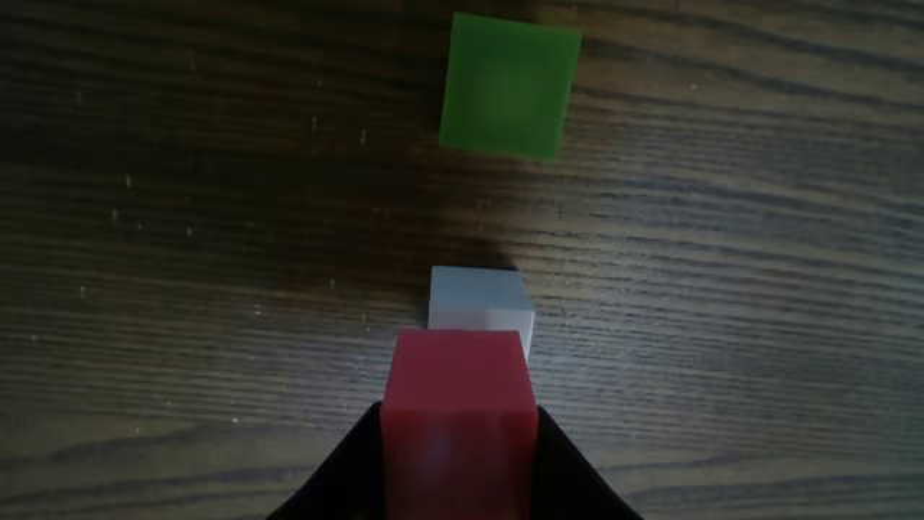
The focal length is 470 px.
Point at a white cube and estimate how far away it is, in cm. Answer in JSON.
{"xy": [480, 306], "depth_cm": 11.5}
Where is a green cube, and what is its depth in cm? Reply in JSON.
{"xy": [508, 84], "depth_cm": 9.5}
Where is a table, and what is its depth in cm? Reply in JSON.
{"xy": [175, 217], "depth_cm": 12.9}
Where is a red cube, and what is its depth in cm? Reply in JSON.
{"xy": [459, 421], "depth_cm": 7.6}
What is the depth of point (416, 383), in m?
0.082
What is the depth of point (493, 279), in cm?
13.0
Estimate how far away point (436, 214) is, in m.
0.130
